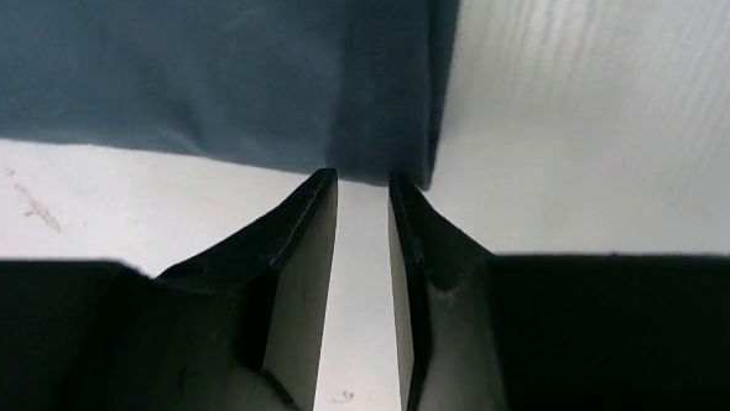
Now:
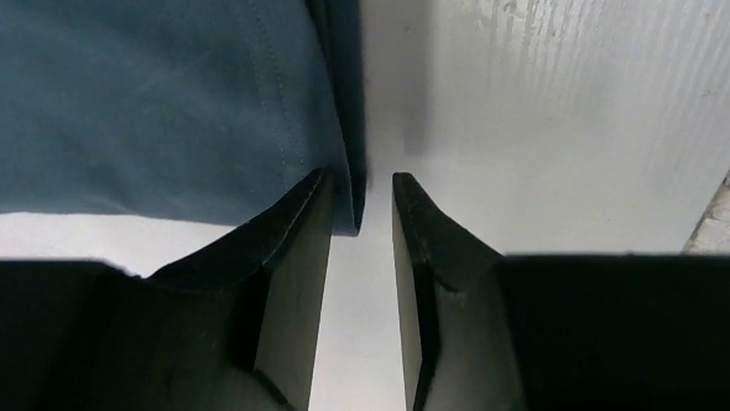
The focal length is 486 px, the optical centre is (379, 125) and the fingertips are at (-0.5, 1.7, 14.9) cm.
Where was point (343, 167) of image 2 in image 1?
[421, 125]
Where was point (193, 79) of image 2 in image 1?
[289, 17]
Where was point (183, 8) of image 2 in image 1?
out of view
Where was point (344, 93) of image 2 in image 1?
[438, 45]
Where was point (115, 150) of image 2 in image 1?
[196, 85]
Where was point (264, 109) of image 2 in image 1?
[355, 54]
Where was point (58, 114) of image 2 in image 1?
[143, 45]
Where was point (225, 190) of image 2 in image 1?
[298, 137]
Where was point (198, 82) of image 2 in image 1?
[294, 20]
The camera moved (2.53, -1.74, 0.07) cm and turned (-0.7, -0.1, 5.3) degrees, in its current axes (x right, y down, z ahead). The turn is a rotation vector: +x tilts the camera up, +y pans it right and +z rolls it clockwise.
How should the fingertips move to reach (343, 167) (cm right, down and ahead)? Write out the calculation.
Same point in image 1: (421, 125)
Lens distortion: small
With the camera's turn undone = (421, 125) rotated by (0.7, 0.1, -5.3) degrees = (421, 115)
Disparity in x = 421 - 343 = 78 px
Pixels from centre = 421 - 379 = 42 px
Depth = (focal length × move right - pixels from centre × move ahead) / disparity = (486 × 2.53 - 42 × 0.07) / 78 = (1229.58 - 2.94) / 78 = 1226.64 / 78 = 15.7 cm
Right of the camera = (x - centre x) × depth / focal length = (343 - 379) × 15.7 / 486 = -1.2 cm
Down from the camera = (y - centre y) × depth / focal length = (167 - 125) × 15.7 / 486 = 1.4 cm
From the fingertips = (right, down, depth) - fingertips = (-1.2, 1.4, 15.7) - (-0.5, 1.7, 14.9) = (-0.7, -0.3, 0.8) cm
Between the fingers? maybe
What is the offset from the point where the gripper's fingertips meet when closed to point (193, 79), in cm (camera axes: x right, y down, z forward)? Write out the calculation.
Same point in image 1: (289, 17)
Lens distortion: small
With the camera's turn undone = (289, 17) rotated by (0.7, 0.1, -5.3) degrees = (280, 20)
Disparity in x = 280 - 193 = 87 px
Pixels from centre = 280 - 379 = -99 px
Depth = (focal length × move right - pixels from centre × move ahead) / disparity = (486 × 2.53 - (-99) × 0.07) / 87 = (1229.58 - (-6.93)) / 87 = 1236.51 / 87 = 14.2 cm
Right of the camera = (x - centre x) × depth / focal length = (193 - 379) × 14.2 / 486 = -5.4 cm
Down from the camera = (y - centre y) × depth / focal length = (79 - 125) × 14.2 / 486 = -1.3 cm
From the fingertips = (right, down, depth) - fingertips = (-5.4, -1.3, 14.2) - (-0.5, 1.7, 14.9) = (-4.9, -3.0, -0.7) cm
Between the fingers? no
